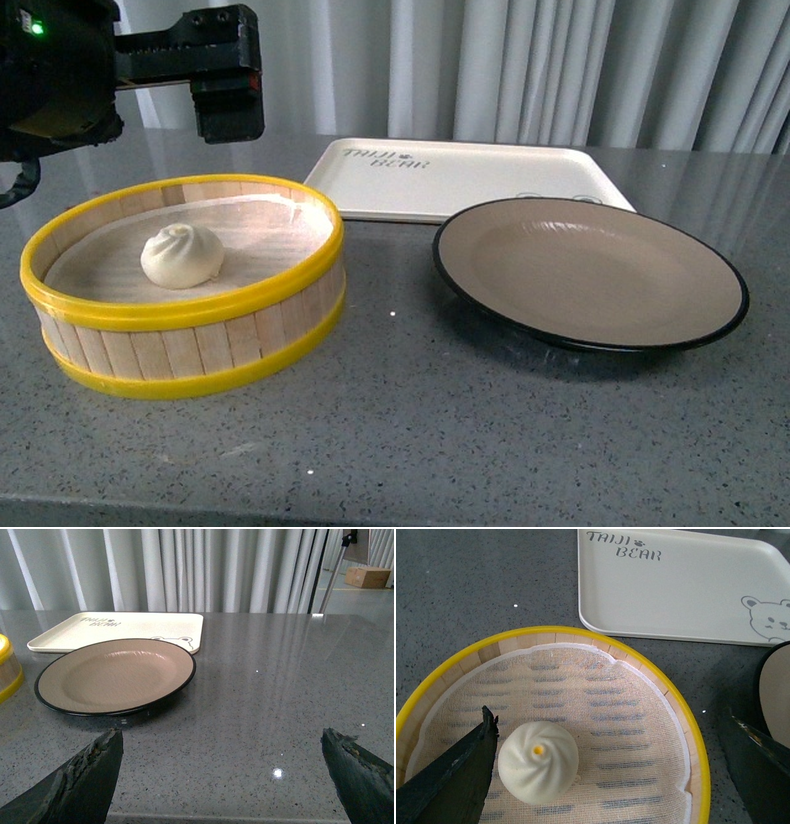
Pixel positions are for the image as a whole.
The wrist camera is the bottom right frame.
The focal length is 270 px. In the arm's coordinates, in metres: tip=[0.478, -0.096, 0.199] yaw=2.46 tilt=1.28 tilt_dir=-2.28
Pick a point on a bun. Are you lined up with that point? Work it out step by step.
Bun: pixel (538, 761)
Where the gripper would land if it went straight down: (567, 812)
Error right in the image ≈ -0.024 m
Error up in the image ≈ 0.020 m
Image right, in the arm's axes = (cos(yaw), sin(yaw)) = (cos(2.46), sin(2.46)) = (-0.777, 0.630)
Image up, in the arm's axes = (-sin(yaw), cos(yaw)) = (-0.630, -0.777)
Move = error right · image right + error up · image up = -0.024 · (-0.777, 0.630) + 0.020 · (-0.630, -0.777) = (0.006, -0.031) m
New position = tip + move = (0.478, -0.096) + (0.006, -0.031) = (0.484, -0.127) m
Distance to move = √(0.006² + (-0.031)²) = 0.032 m
Lined up (within 0.02 m)? 0.032 ≥ 0.02, so no
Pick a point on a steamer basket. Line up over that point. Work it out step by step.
Steamer basket: pixel (567, 633)
Where the gripper would land if it went straight down: (567, 812)
Error right in the image ≈ -0.012 m
Error up in the image ≈ 0.135 m
Image right, in the arm's axes = (cos(yaw), sin(yaw)) = (cos(2.46), sin(2.46)) = (-0.777, 0.630)
Image up, in the arm's axes = (-sin(yaw), cos(yaw)) = (-0.630, -0.777)
Move = error right · image right + error up · image up = -0.012 · (-0.777, 0.630) + 0.135 · (-0.630, -0.777) = (-0.076, -0.112) m
New position = tip + move = (0.478, -0.096) + (-0.076, -0.112) = (0.402, -0.208) m
Distance to move = √((-0.076)² + (-0.112)²) = 0.135 m
Already lined up (within 0.02 m)? 0.135 ≥ 0.02, so no
